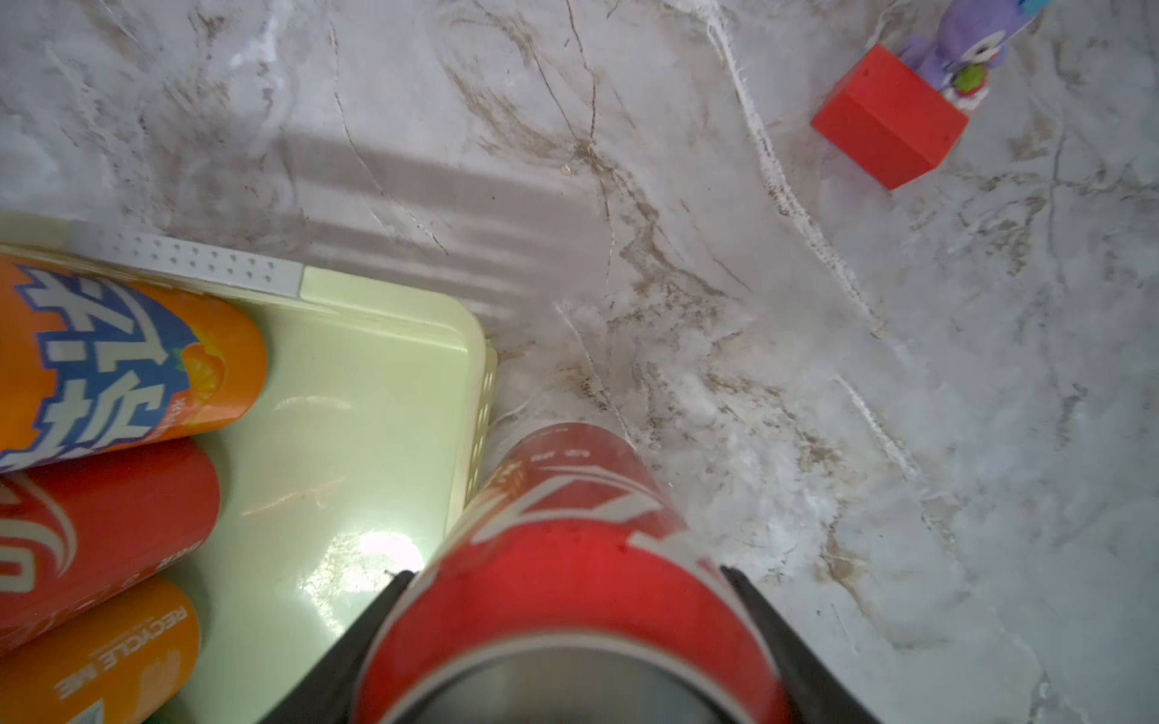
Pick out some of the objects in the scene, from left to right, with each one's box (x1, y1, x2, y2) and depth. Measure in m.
1. light green plastic tray: [0, 211, 496, 724]; 0.216 m
2. red block: [812, 45, 968, 190]; 0.196 m
3. purple toy figurine: [900, 0, 1049, 111]; 0.182 m

